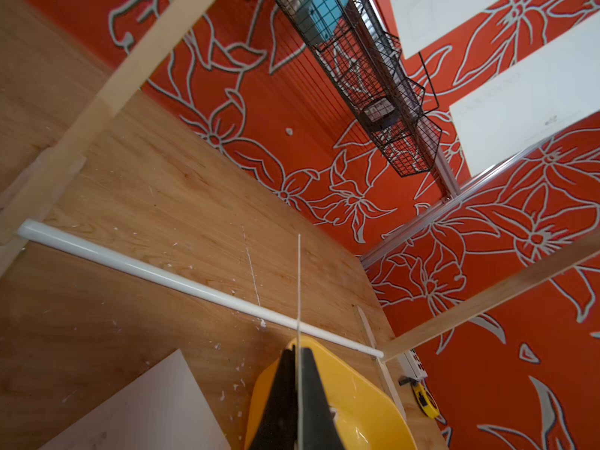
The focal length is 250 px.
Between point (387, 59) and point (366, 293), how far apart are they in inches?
22.62

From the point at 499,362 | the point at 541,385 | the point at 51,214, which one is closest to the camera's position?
the point at 51,214

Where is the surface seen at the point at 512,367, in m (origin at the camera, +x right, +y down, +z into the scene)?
(0.519, 0.325, 0.631)

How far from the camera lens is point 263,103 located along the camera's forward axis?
21.33 inches

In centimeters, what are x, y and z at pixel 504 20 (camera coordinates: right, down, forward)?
(45.3, -42.4, 54.9)

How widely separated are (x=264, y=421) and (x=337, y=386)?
307 mm

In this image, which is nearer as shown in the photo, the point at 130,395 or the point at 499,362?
the point at 130,395

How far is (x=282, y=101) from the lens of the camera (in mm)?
551

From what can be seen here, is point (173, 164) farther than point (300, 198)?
No

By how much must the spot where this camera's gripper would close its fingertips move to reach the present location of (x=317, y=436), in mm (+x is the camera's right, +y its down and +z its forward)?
(5, -1, -36)

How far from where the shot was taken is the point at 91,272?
21.6 centimetres

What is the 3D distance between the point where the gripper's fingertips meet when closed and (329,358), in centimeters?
23.4

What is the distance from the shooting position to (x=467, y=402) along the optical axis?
660mm

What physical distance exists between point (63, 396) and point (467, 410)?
32.50 inches

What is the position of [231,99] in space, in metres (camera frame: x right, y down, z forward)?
(-0.142, -0.246, 0.517)

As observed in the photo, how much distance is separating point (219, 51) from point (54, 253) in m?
0.417

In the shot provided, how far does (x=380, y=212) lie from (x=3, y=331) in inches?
33.32

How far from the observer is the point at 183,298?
0.895 ft

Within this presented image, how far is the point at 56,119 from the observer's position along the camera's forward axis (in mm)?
274

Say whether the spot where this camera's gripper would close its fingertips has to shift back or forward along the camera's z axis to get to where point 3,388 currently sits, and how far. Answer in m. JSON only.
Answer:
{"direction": "forward", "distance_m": 0.050}

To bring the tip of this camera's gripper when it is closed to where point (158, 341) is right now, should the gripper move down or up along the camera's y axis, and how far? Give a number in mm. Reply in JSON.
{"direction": "down", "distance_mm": 49}

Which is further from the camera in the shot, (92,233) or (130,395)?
(92,233)

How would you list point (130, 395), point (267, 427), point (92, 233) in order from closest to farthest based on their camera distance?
point (267, 427)
point (130, 395)
point (92, 233)

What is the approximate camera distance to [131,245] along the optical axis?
0.854ft

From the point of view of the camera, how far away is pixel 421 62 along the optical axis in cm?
56.2

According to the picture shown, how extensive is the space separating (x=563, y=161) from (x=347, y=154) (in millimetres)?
630

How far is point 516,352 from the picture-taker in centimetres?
63.5
